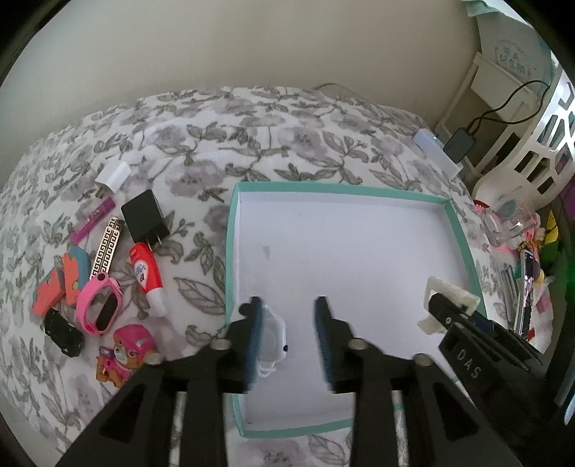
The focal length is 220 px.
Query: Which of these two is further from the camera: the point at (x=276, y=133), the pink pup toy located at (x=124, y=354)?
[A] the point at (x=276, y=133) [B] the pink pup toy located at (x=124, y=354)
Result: A
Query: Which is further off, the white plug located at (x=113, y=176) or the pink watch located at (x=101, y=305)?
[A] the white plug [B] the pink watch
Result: A
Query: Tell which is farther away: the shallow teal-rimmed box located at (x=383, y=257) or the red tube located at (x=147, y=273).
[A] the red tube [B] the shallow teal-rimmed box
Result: B
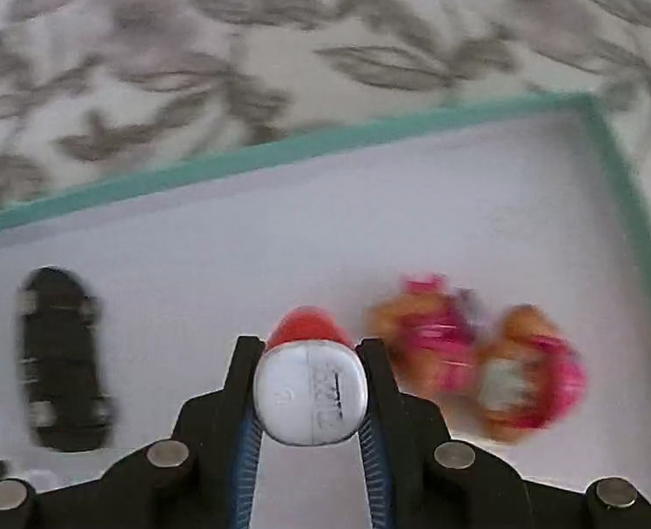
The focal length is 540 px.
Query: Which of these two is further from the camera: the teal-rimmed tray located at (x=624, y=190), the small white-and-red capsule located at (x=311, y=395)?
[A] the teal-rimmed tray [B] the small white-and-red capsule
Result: A
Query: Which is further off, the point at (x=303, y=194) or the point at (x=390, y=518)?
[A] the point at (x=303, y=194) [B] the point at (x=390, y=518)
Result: A
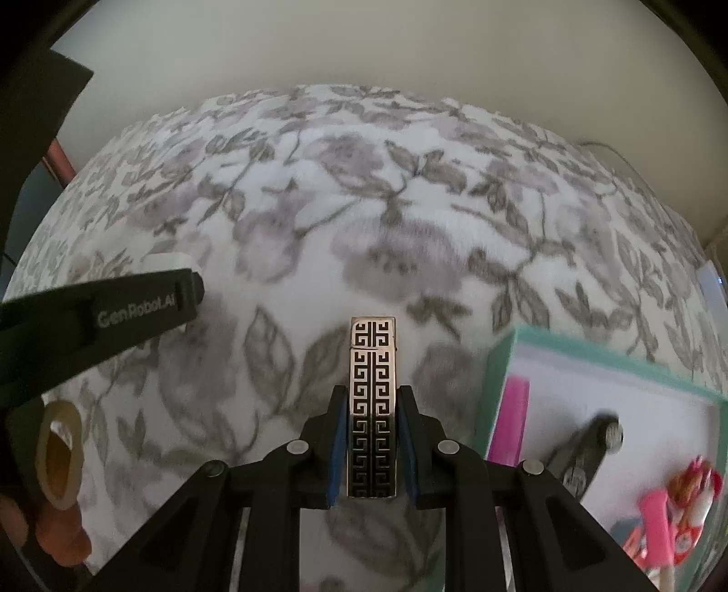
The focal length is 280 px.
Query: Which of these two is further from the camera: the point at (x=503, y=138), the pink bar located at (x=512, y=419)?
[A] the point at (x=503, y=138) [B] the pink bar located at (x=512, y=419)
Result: A
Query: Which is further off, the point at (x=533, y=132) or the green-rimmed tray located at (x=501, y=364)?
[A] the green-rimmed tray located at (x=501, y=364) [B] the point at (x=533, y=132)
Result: B
